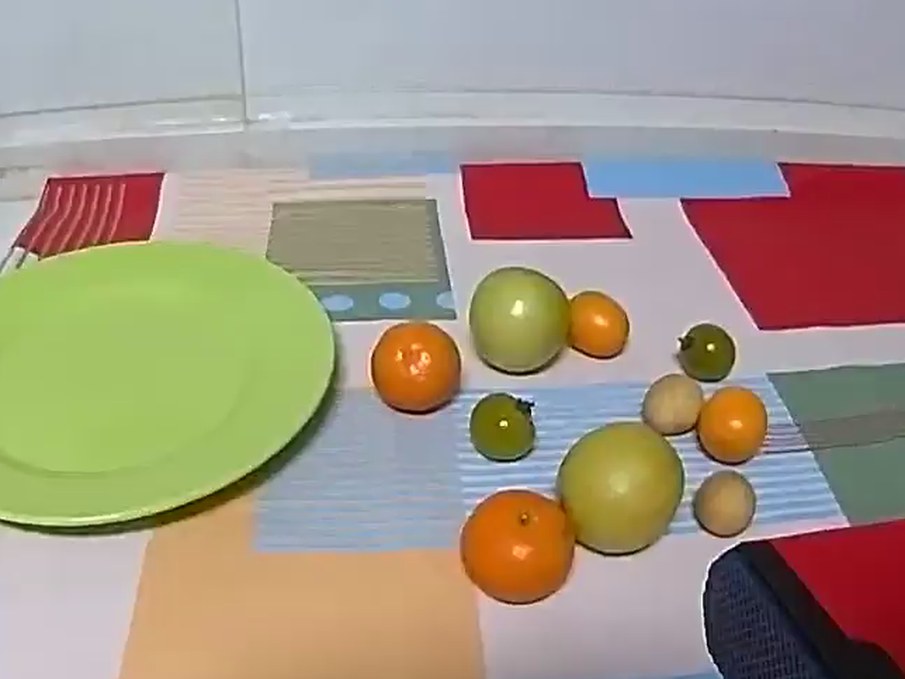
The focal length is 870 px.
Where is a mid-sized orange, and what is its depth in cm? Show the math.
Position in the image: (415, 366)
Endpoints: (415, 322), (415, 414)
Size in pixels = 414 − 322 = 92 px
True size ≈ 4.2 cm
Depth = focal length × true size ÷ size in pixels = 870 × 4.2 ÷ 92 = 39.7 cm
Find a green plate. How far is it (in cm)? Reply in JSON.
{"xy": [113, 380], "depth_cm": 42.1}
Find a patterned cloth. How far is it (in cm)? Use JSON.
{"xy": [302, 640], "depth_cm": 29.5}
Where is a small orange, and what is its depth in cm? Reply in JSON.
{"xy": [597, 324], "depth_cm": 42.2}
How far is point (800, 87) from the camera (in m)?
0.585
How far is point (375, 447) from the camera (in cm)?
38.3
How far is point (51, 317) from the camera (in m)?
0.463
